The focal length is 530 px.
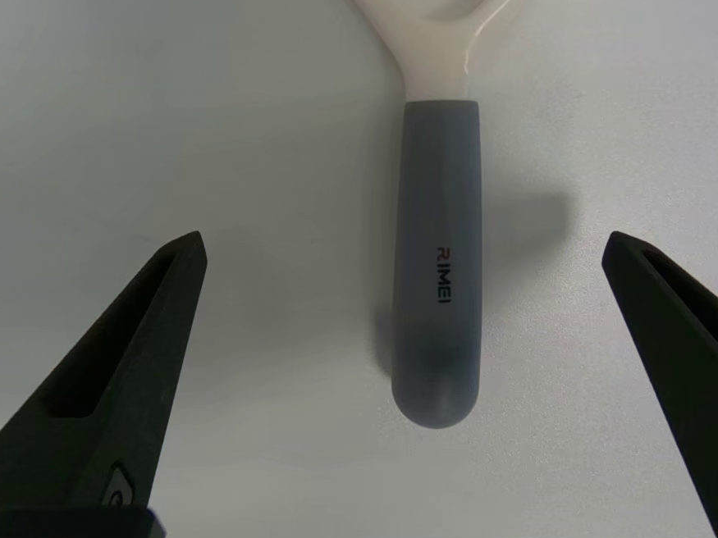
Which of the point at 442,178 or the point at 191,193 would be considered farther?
the point at 191,193

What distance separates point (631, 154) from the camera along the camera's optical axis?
0.455 ft

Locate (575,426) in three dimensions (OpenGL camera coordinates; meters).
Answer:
(0.068, -0.049, -0.162)

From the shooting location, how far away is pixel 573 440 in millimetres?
164

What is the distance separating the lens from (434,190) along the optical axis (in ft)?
0.41

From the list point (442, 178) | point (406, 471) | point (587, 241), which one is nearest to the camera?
point (442, 178)

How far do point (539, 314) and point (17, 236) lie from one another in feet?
0.50

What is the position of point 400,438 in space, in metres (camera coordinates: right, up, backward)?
(0.013, -0.053, -0.166)

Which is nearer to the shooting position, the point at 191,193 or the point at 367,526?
the point at 191,193

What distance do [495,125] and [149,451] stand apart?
0.11m

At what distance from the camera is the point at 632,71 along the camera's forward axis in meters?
0.13

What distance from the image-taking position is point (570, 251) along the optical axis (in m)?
0.15

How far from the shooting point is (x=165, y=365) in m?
0.10

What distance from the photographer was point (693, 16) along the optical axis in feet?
0.42

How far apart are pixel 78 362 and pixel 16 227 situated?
9.0 centimetres

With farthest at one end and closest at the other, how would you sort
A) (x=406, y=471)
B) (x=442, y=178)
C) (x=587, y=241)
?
1. (x=406, y=471)
2. (x=587, y=241)
3. (x=442, y=178)

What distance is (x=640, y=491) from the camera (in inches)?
6.59

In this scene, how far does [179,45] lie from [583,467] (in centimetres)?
17.1

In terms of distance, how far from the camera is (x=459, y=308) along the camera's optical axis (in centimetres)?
12.9

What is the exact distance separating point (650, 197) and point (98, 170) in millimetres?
151

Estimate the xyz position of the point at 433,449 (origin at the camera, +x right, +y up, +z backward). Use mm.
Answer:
(24, -57, -167)

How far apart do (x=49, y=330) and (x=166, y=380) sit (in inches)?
3.38

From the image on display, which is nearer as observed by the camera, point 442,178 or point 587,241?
point 442,178
